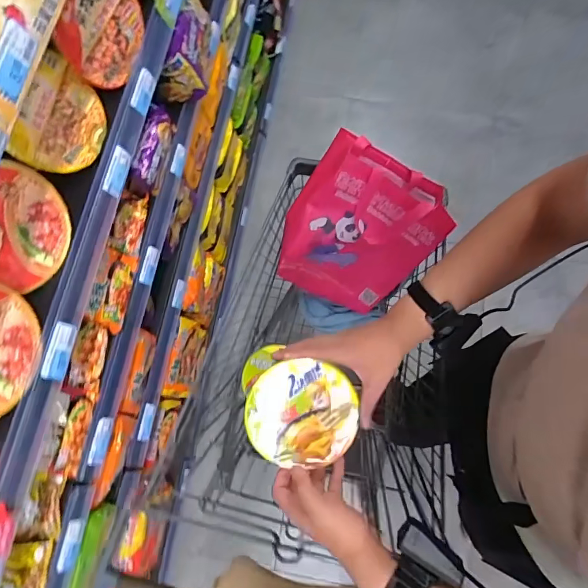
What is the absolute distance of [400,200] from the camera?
0.81 metres

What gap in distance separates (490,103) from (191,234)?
4.601 feet

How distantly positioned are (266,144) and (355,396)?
4.375ft

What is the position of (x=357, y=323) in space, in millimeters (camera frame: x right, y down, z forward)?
(159, 74, 1070)

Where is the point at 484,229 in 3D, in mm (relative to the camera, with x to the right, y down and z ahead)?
(222, -75, 497)

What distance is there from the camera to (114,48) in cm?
70.2

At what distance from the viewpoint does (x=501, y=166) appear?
1.87 metres

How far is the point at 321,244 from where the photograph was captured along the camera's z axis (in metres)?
0.91

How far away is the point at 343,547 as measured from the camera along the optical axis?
1.510ft

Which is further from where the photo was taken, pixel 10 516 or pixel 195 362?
pixel 195 362

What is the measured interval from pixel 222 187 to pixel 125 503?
0.96 meters

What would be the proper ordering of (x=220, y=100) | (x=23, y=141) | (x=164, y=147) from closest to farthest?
(x=23, y=141), (x=164, y=147), (x=220, y=100)

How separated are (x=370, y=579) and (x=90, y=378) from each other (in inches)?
23.81

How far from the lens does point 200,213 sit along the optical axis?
1234mm

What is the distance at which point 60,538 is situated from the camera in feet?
2.49

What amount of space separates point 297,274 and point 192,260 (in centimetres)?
37.8

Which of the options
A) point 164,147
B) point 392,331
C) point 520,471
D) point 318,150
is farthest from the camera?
point 318,150

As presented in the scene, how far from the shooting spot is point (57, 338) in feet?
2.09

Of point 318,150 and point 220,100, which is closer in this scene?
point 220,100

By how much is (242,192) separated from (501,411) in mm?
1260

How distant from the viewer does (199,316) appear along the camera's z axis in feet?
4.36

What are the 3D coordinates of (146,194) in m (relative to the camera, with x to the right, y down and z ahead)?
(-0.321, -0.216, 0.927)

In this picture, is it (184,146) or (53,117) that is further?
(184,146)
